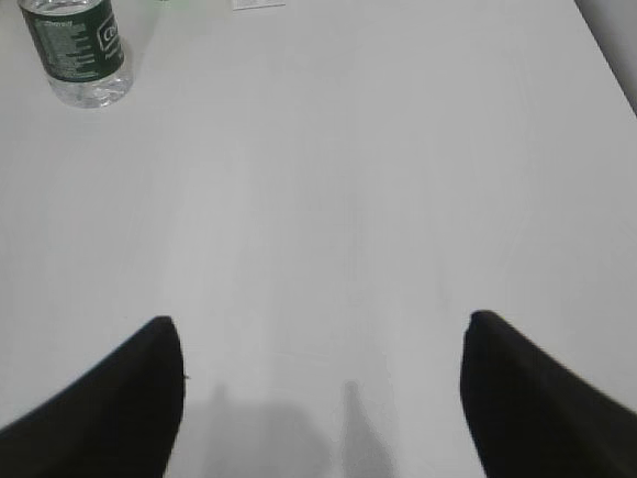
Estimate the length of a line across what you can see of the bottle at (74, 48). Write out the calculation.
Real size ≈ 5.4 cm
Edge pixels: (40, 59), (118, 36)
Apparent size = √((118 - 40)² + (59 - 36)²) = 81 px
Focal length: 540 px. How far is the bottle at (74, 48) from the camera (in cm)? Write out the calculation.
Distance from the camera = focal length × real size / apparent size = 540 × 5.4 / 81 = 36.0 cm
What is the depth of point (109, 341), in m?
0.289
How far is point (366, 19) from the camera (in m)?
0.498
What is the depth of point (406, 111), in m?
0.421
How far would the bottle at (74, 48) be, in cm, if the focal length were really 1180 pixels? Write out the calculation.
Distance from the camera = focal length × real size / apparent size = 1180 × 5.4 / 81 = 78.7 cm
